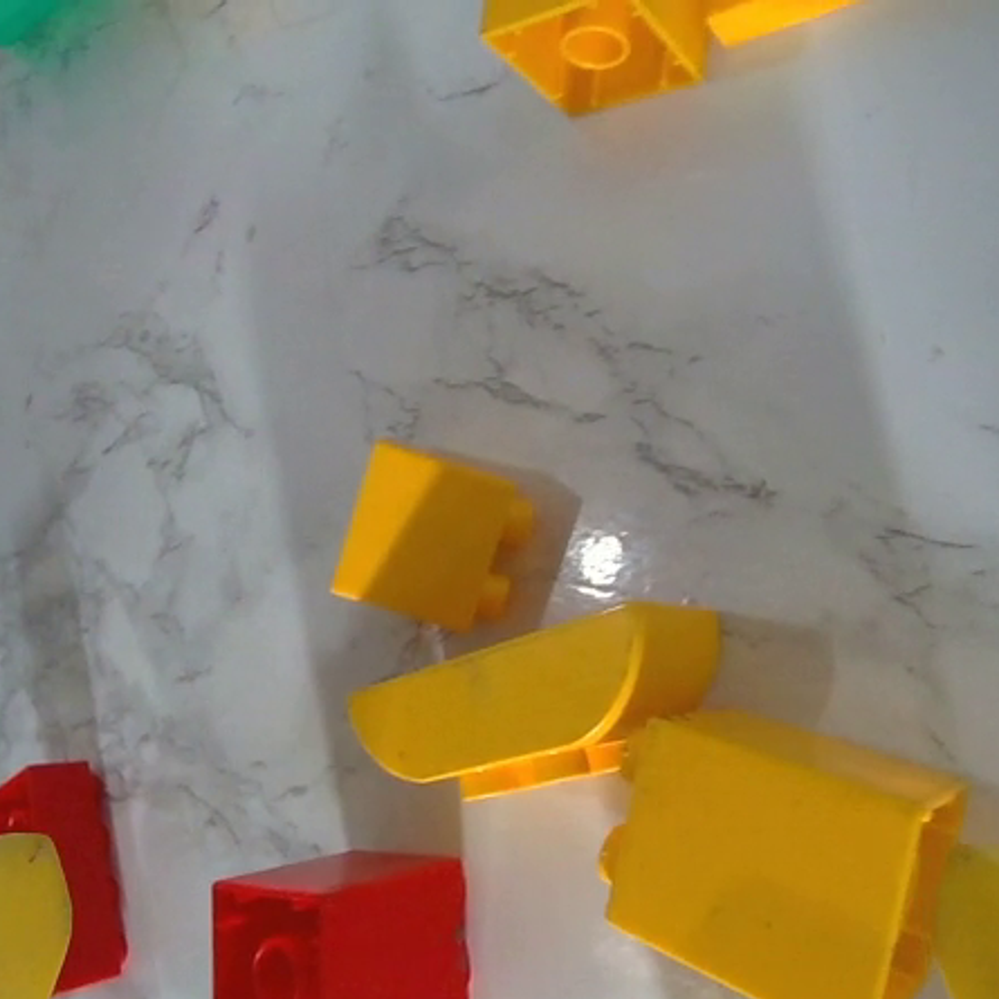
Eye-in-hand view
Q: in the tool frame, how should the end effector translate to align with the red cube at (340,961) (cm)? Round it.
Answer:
left: 3 cm; down: 6 cm
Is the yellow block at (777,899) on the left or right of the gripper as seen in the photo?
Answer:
right
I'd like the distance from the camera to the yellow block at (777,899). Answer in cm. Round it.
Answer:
11 cm
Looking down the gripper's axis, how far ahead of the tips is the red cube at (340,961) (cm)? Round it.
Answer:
4 cm
